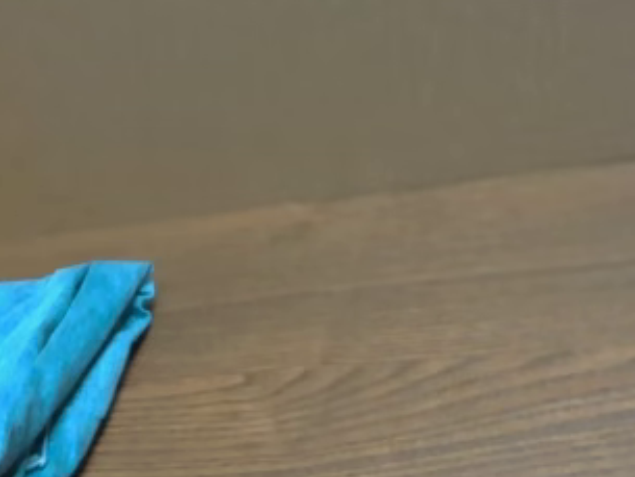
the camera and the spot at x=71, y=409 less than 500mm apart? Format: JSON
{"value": true}
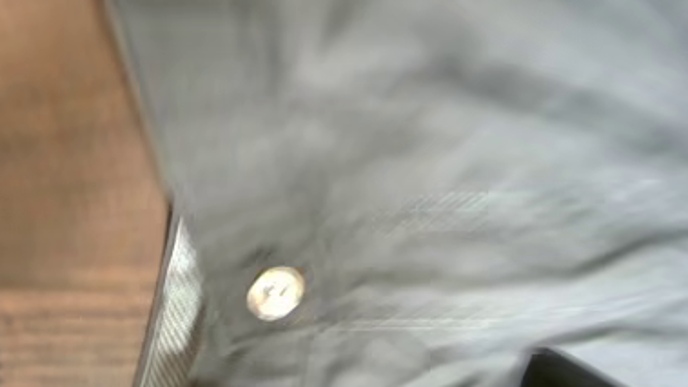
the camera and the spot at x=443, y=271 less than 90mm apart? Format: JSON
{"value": false}
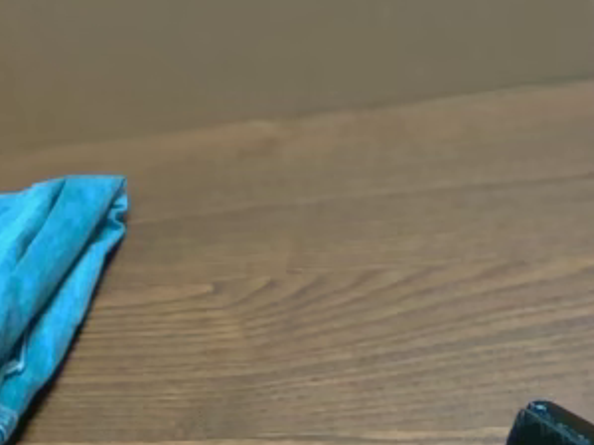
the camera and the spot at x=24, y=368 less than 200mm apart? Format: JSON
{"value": false}
